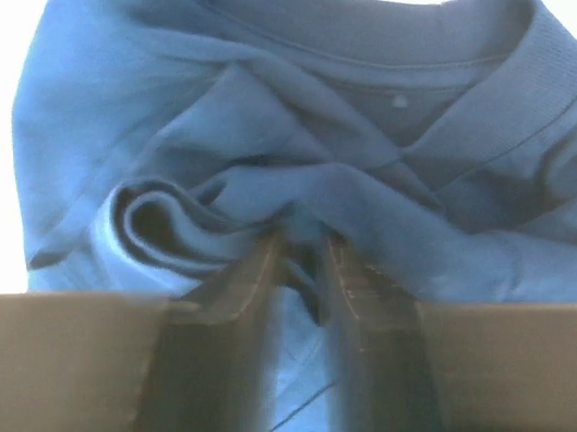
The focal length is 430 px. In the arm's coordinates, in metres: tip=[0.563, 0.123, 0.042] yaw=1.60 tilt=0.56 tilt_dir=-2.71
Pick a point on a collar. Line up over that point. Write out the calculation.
Collar: pixel (388, 44)
Spot straight below the gripper: (303, 223)
Error right in the picture ≈ 0.026 m
Error up in the picture ≈ 0.060 m
Picture right, in the arm's axes = (cos(yaw), sin(yaw)) = (cos(1.60), sin(1.60)) = (-0.029, 1.000)
Picture up, in the arm's axes = (-sin(yaw), cos(yaw)) = (-1.000, -0.029)
Move = error right * picture right + error up * picture up = 0.026 * (-0.029, 1.000) + 0.060 * (-1.000, -0.029) = (-0.061, 0.024) m
New position = tip + move = (0.563, 0.123) + (-0.061, 0.024) = (0.502, 0.147) m
Length of the move = sqrt((-0.061)^2 + 0.024^2) = 0.066 m
Lined up before the move (within 0.02 m)? 0.066 >= 0.02, so no
